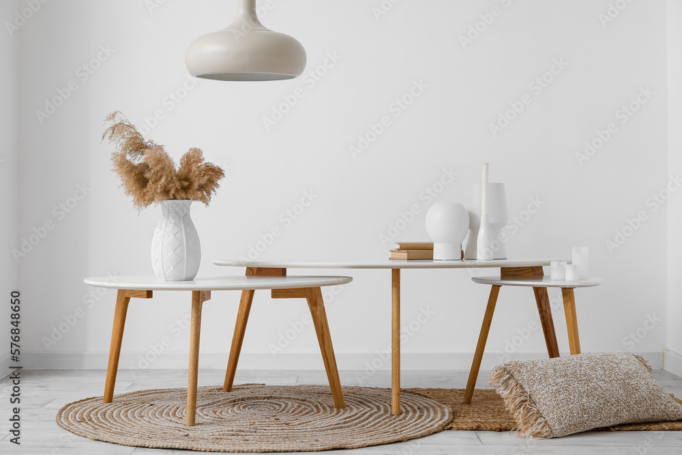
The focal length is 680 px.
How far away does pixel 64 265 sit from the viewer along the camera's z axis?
339 cm

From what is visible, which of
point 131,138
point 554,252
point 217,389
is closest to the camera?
point 131,138

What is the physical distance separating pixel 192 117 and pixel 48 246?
0.97 meters

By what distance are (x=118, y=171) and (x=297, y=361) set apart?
1.48 metres

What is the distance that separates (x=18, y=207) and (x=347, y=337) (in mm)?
1769

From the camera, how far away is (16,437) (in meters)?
2.12

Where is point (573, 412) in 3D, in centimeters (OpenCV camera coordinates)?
(74, 59, 216)

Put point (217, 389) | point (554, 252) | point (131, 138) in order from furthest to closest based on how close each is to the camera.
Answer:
point (554, 252) → point (217, 389) → point (131, 138)

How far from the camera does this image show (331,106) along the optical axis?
339cm

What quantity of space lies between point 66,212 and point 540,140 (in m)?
2.40

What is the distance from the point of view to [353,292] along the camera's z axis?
133 inches

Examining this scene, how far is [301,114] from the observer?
11.1 ft

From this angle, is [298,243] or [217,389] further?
[298,243]

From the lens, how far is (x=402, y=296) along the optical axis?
3.38 meters

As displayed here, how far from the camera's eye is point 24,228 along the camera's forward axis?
3.38 m

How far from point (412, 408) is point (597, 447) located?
2.21 feet

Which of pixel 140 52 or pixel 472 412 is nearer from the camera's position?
pixel 472 412

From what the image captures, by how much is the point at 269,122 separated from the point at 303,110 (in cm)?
18

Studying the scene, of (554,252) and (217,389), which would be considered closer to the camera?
(217,389)

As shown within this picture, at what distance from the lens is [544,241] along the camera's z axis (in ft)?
11.1

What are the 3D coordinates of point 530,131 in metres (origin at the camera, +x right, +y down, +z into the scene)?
(0.95, -0.48, 3.38)

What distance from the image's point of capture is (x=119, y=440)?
207 centimetres

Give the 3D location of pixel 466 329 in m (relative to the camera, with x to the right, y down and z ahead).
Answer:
(0.63, 0.51, 3.37)
